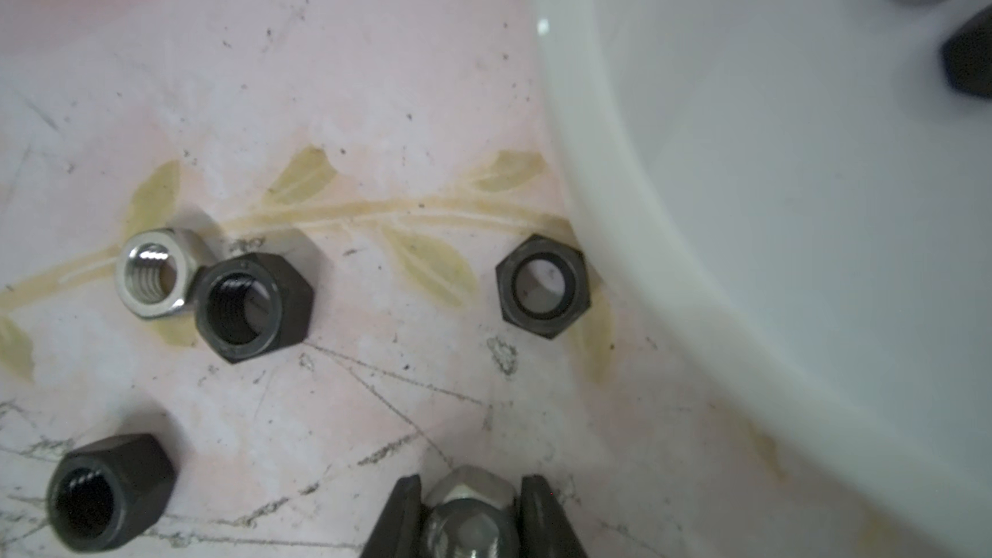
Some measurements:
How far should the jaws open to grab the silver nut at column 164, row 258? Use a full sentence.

The width across the silver nut at column 164, row 258 works out to 2.1 centimeters.

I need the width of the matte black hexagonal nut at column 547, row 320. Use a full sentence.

The matte black hexagonal nut at column 547, row 320 has a width of 2.3 centimeters.

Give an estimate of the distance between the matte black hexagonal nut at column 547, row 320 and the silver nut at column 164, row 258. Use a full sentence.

The Euclidean distance from the matte black hexagonal nut at column 547, row 320 to the silver nut at column 164, row 258 measures 10.1 centimeters.

